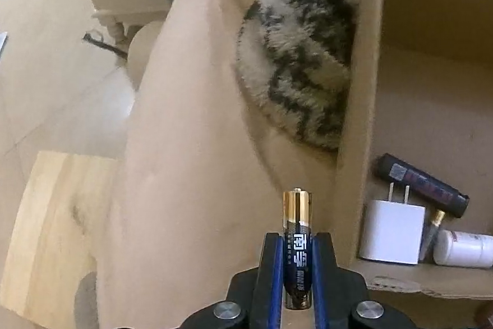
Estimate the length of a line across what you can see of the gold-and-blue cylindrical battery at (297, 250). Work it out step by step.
True span ≈ 4.3 cm
Edges: (296, 188), (298, 309)
Apparent span = √((298 − 296)² + (309 − 188)²) = 121 px
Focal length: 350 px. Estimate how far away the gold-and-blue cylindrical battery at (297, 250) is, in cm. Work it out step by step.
Depth = focal length × true span / apparent span = 350 × 4.3 / 121 = 12.4 cm
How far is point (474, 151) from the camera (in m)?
0.27
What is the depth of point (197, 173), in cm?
26.9
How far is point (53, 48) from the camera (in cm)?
96.3
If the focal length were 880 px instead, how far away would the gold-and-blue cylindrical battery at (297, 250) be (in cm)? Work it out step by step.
Depth = focal length × true span / apparent span = 880 × 4.3 / 121 = 31.3 cm
